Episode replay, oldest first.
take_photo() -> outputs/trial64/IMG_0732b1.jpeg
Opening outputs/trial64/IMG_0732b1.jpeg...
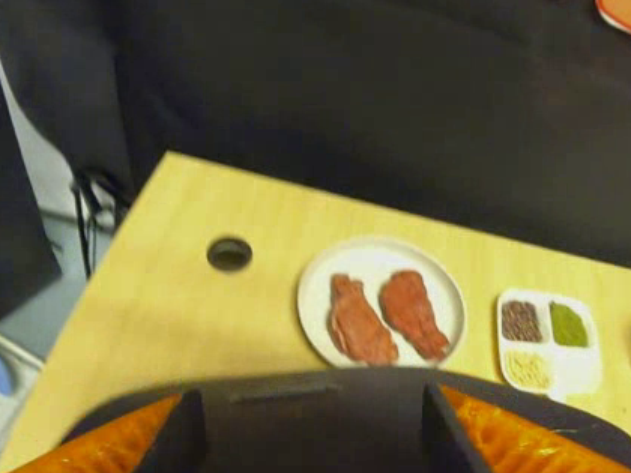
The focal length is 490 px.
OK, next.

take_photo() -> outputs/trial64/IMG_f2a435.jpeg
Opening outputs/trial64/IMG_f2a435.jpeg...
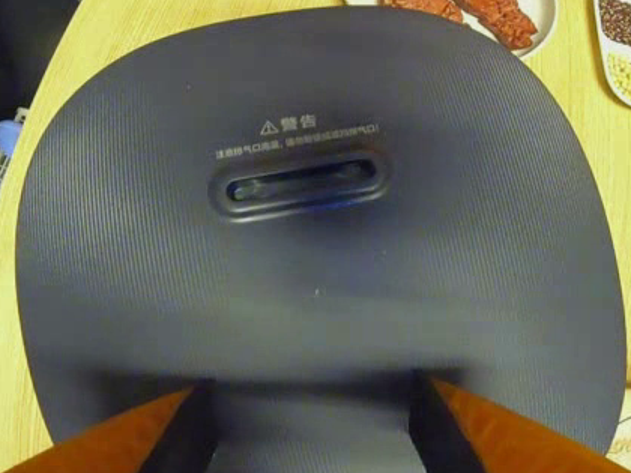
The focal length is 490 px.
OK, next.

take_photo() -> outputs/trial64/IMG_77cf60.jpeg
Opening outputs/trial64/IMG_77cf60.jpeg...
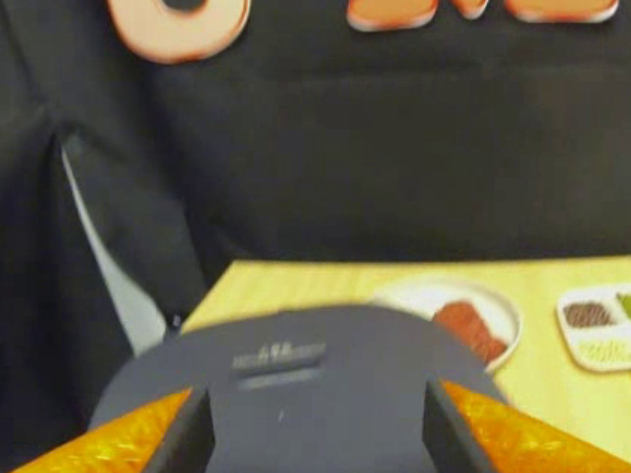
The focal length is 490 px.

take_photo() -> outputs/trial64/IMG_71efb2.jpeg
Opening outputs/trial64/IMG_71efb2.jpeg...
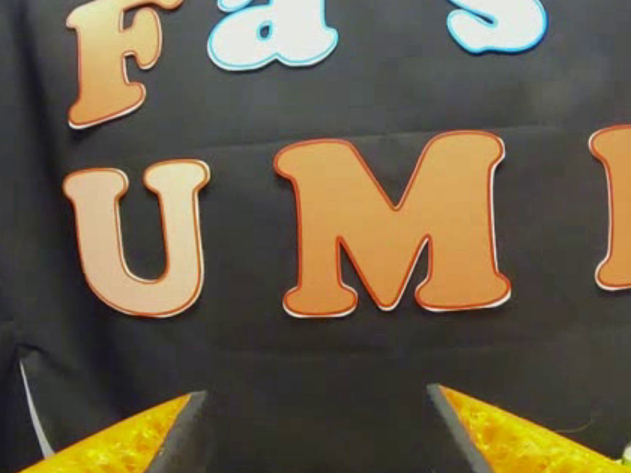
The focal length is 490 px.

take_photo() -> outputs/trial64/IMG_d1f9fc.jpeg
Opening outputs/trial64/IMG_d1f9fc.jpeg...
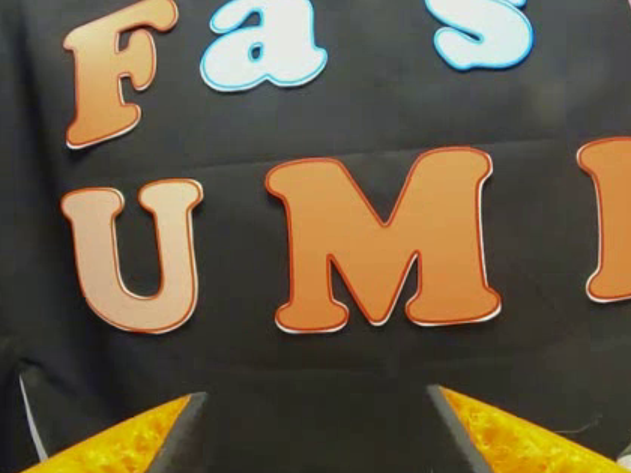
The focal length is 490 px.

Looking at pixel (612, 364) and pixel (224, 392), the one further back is pixel (224, 392).
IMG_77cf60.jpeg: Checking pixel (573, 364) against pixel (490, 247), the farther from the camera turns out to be pixel (490, 247).
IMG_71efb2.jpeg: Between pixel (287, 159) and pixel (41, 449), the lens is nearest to pixel (287, 159).
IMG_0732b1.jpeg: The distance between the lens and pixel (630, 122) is 47.8 cm.
